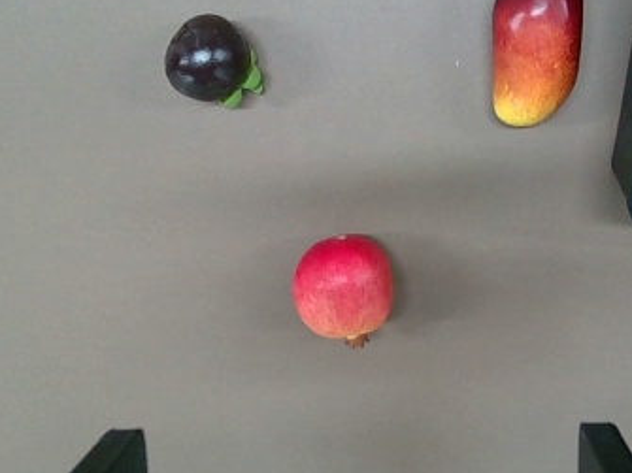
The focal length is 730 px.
- Is the red fruit seen at (344, 289) left or right of the gripper, and by how much?
- left 4.1 centimeters
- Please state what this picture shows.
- The picture shows a pomegranate-like red fruit, a round dark purple eggplant-like item with a green cap, and a red and yellow mango-like fruit on a plain grey surface, with dark gripper parts at the edges.
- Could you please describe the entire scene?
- Three fruit-like items rest on a plain grey surface: a round red one near the centre, a glossy dark purple one with a green cap at the upper left, and an elongated red and yellow one cut off by the top edge at the upper right. Black parts, likely belonging to a gripper, are visible at the two lower corners, and another dark object is partly visible at the right edge.
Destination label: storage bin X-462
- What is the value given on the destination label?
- X-462
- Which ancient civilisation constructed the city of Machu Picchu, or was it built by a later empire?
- Machu Picchu was constructed by the Inca Empire in the fifteenth century.
